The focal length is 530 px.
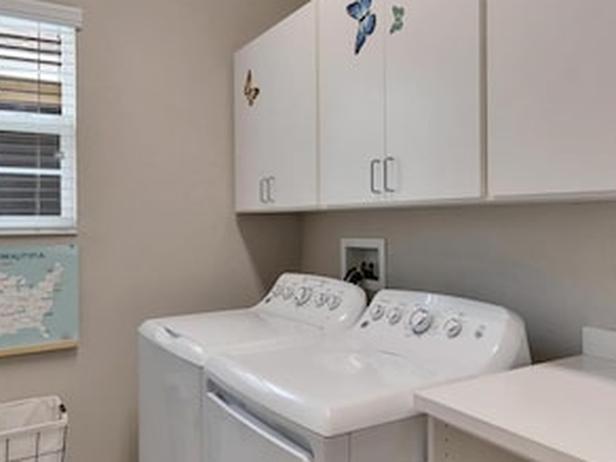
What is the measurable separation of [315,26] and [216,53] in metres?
0.83

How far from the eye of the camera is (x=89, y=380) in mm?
2402

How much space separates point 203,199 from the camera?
2.67 meters

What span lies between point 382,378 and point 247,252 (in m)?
1.62

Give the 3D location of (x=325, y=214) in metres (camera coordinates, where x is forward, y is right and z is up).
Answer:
(2.70, 0.10, 0.08)

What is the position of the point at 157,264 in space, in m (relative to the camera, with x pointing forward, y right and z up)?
(2.56, -0.70, -0.17)

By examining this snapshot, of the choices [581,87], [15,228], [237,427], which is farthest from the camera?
[15,228]

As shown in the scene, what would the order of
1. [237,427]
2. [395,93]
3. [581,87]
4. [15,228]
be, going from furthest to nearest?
[15,228] > [395,93] > [237,427] > [581,87]

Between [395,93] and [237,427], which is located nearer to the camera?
[237,427]

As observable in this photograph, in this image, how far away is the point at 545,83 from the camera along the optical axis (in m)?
1.18

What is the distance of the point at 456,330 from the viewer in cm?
144

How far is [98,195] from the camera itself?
243 centimetres

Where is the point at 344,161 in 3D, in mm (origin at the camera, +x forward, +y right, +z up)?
(1875, 138, 240)

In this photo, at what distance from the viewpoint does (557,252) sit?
1.54 m

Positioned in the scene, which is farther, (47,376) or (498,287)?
(47,376)

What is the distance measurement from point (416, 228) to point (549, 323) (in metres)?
0.66

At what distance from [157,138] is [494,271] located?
166 centimetres

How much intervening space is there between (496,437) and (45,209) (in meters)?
2.08

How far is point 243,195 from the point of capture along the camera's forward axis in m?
2.62

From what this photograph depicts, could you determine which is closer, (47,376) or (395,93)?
(395,93)

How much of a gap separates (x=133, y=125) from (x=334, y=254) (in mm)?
1100

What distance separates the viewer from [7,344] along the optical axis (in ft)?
7.37

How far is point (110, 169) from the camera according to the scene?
2461 millimetres
